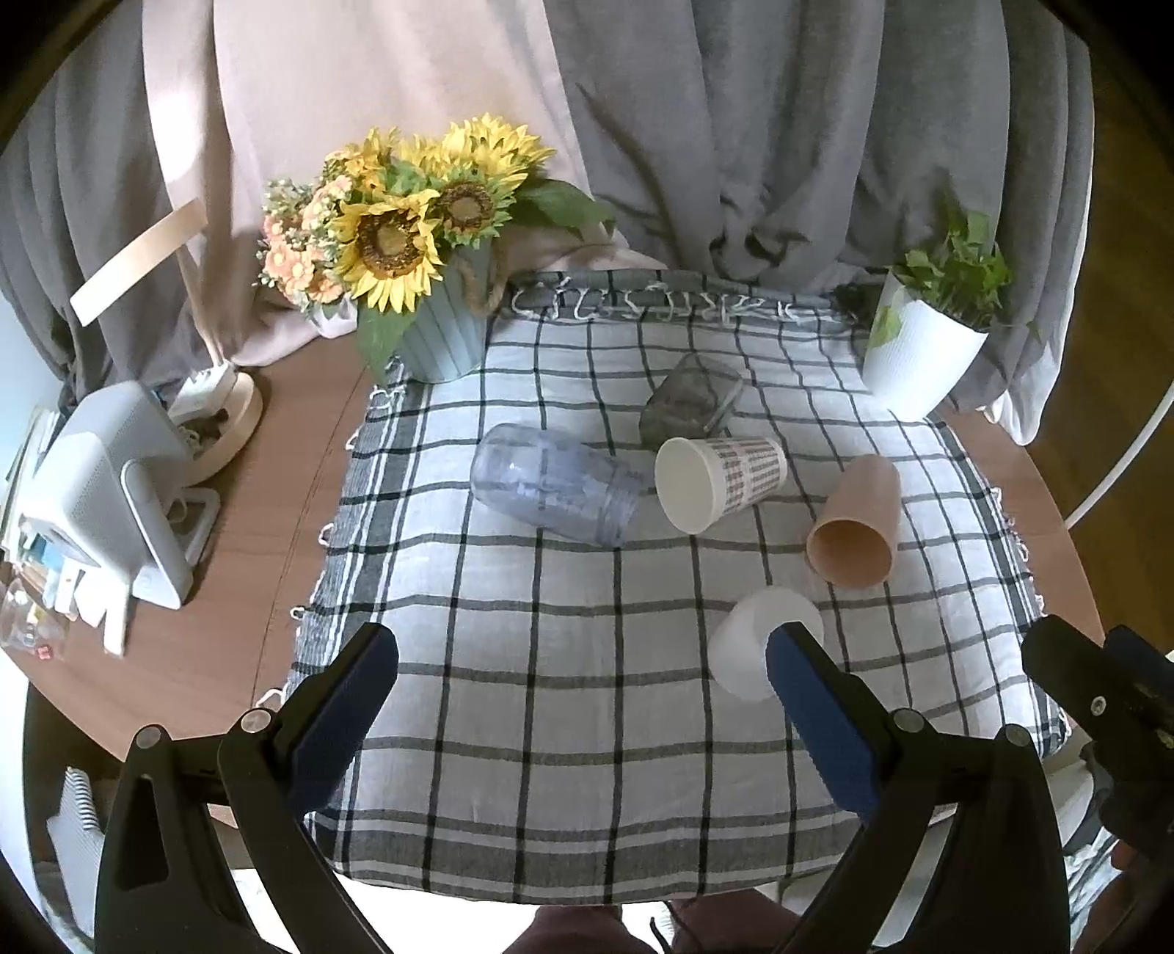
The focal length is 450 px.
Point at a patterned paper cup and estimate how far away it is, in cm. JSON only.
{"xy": [711, 478], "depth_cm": 30.5}
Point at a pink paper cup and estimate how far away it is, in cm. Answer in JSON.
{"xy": [853, 534], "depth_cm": 34.2}
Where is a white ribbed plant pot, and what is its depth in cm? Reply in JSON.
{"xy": [910, 372], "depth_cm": 40.4}
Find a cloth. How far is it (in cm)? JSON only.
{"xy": [556, 750], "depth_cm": 26.2}
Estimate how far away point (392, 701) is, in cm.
27.7
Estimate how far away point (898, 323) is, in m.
0.36
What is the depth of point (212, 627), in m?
0.30
